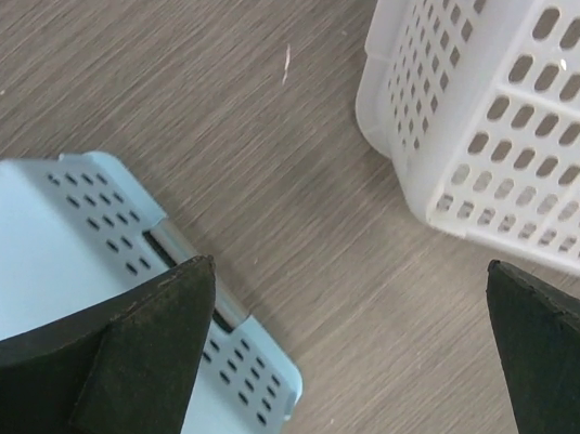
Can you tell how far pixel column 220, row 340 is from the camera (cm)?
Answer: About 27.3 centimetres.
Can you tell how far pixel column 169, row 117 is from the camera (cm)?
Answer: About 30.9 centimetres.
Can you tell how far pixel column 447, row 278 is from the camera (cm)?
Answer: About 29.9 centimetres.
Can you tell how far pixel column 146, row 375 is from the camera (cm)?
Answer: About 10.8 centimetres.
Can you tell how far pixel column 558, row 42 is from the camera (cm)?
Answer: About 13.8 centimetres.
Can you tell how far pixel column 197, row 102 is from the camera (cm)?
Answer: About 30.7 centimetres.
